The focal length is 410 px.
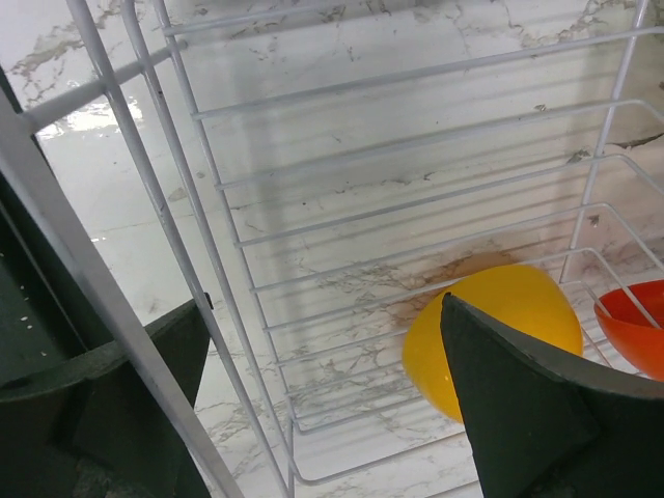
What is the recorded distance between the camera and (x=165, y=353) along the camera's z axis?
10.7 cm

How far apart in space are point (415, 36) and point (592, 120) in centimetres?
12.2

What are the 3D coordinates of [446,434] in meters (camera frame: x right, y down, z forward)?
(0.109, 0.173, 0.379)

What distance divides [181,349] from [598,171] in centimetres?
25.8

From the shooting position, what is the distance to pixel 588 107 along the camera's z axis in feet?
0.721

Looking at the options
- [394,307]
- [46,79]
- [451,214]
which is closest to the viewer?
[46,79]

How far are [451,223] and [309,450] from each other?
0.225 metres

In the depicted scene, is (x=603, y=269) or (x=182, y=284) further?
(x=603, y=269)

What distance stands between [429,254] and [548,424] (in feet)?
0.580

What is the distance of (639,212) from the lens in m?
0.278

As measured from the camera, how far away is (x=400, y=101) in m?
0.192

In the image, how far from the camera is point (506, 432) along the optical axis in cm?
9.5

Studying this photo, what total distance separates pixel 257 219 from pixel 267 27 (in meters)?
0.088

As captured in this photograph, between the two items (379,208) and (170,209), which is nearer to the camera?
(170,209)

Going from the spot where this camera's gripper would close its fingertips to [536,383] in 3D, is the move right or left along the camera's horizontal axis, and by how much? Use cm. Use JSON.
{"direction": "right", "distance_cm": 4.3}

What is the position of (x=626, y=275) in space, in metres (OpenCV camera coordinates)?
(0.232, 0.020, 0.314)

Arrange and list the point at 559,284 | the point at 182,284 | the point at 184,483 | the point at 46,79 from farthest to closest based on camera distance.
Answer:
the point at 184,483, the point at 559,284, the point at 182,284, the point at 46,79

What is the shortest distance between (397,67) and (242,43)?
0.069m

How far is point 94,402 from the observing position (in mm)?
75

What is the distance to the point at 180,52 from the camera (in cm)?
15.9

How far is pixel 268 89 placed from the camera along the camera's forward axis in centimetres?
17.5

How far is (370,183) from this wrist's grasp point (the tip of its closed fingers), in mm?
87

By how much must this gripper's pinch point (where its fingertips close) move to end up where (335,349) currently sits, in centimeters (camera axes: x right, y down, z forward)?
(0.6, 4.6, 12.5)

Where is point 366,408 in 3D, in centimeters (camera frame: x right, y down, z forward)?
(2.9, 12.6, 32.3)

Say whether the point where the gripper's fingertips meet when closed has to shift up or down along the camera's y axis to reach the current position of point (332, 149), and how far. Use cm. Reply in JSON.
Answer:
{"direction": "up", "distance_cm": 6.9}

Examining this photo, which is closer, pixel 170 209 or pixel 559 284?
pixel 170 209

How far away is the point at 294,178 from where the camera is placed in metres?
0.201
